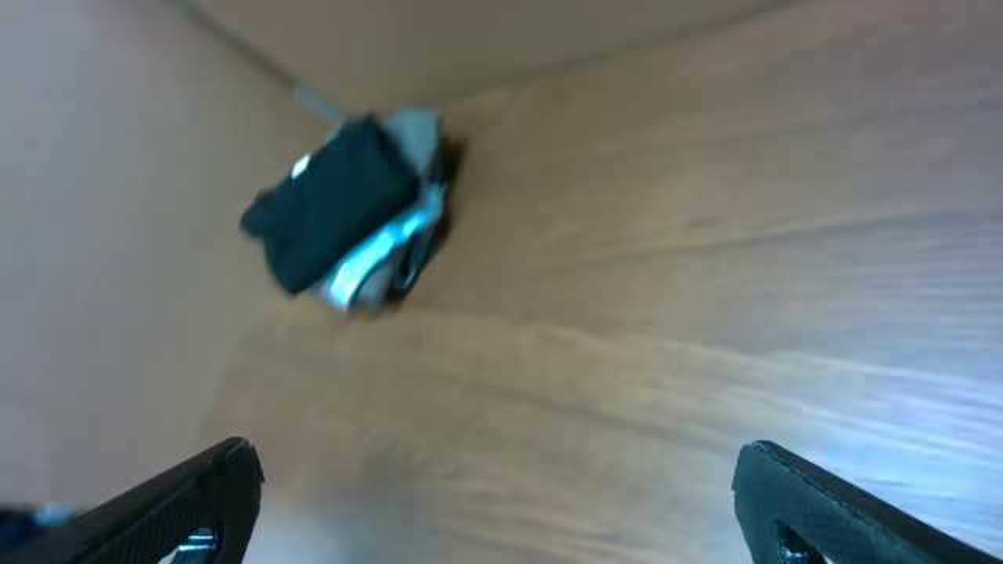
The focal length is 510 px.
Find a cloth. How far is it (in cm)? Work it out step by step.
Position in the image: (350, 187)
Opposite edges: (266, 256), (397, 148)
Size in the image = √((397 − 266)² + (256 − 148)²) = 170 px
True size ≈ 22.3 cm
Distance = focal length × true size ÷ size in the image = 510 × 22.3 ÷ 170 = 66.9 cm
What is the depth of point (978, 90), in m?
0.377
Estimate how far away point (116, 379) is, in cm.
84.6
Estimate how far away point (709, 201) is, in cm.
47.7
